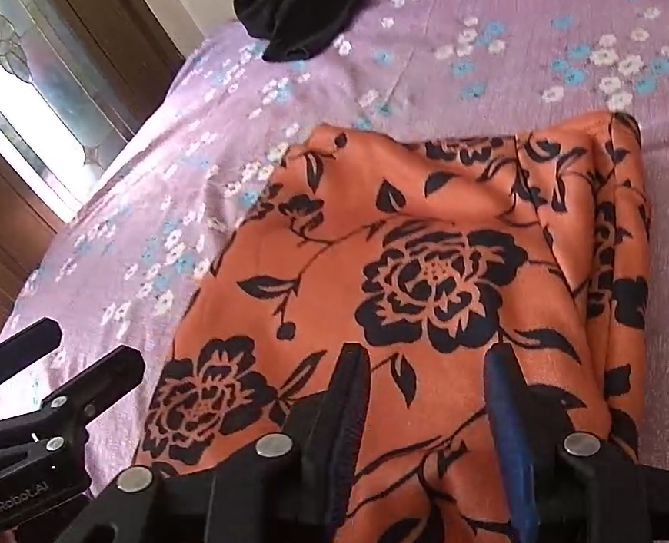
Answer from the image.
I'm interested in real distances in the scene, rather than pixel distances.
The point at (605, 313) and the point at (590, 220) sit about 4 cm from each other.
Along the camera's viewing axis, the point at (520, 167) is 21 cm out.
From the lens, the point at (646, 297) is about 15 cm away.
